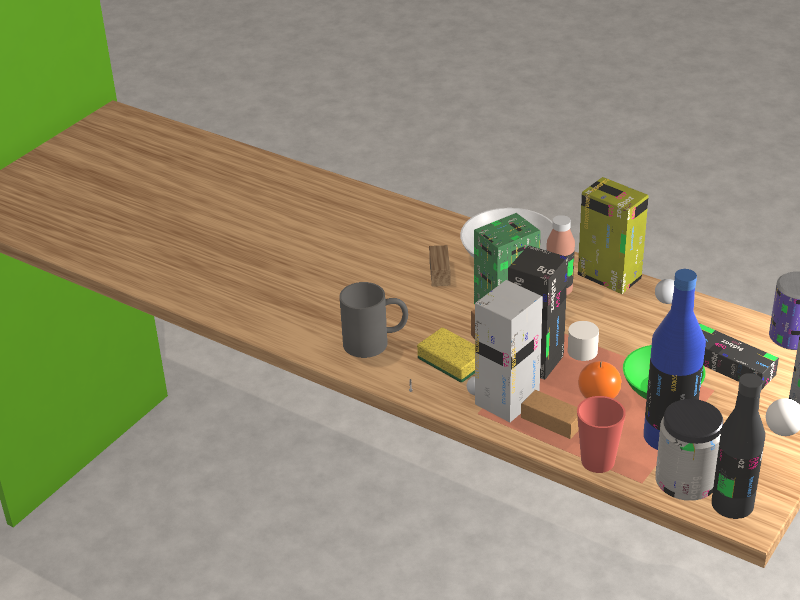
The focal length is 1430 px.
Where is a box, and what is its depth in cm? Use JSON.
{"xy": [507, 349], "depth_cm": 212.0}
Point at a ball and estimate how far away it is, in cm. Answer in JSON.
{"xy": [783, 417], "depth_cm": 212.3}
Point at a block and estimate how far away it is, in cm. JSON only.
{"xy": [439, 265], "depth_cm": 248.3}
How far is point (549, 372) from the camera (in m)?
2.288
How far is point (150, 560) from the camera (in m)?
3.143
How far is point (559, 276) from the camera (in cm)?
219.9
